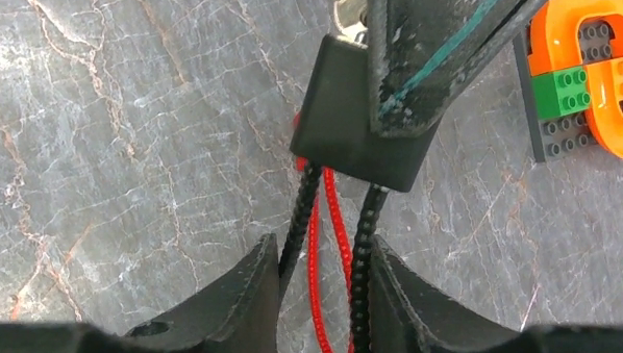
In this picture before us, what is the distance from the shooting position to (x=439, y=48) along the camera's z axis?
95mm

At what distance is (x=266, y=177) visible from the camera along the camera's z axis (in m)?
0.254

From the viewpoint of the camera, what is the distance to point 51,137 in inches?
8.48

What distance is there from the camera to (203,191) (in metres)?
0.241

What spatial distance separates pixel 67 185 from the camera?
21.7cm

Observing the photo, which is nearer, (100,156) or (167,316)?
(167,316)

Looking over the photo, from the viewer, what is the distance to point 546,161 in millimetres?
340

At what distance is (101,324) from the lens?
0.722 feet

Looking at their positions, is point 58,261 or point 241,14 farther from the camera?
point 241,14

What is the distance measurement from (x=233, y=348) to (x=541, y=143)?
0.319 metres

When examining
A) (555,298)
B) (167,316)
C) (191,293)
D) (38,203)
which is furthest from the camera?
(555,298)

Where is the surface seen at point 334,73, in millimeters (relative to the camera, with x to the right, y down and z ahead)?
(6, -24, 105)

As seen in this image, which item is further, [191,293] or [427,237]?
[427,237]

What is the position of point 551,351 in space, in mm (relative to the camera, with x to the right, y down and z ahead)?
(18, 13, 32)

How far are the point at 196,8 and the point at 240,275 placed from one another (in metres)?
0.183

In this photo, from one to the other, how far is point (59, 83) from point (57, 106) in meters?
0.011

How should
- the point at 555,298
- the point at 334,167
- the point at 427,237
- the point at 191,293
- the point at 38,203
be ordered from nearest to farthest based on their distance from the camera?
the point at 334,167 → the point at 38,203 → the point at 191,293 → the point at 427,237 → the point at 555,298

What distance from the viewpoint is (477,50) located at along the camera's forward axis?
94mm

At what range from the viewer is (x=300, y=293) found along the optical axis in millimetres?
260

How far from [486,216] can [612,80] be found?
0.142 meters

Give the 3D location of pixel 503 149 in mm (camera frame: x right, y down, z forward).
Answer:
(141, -20, 324)

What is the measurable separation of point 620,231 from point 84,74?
416 millimetres

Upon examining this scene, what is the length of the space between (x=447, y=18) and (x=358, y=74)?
2.3 centimetres
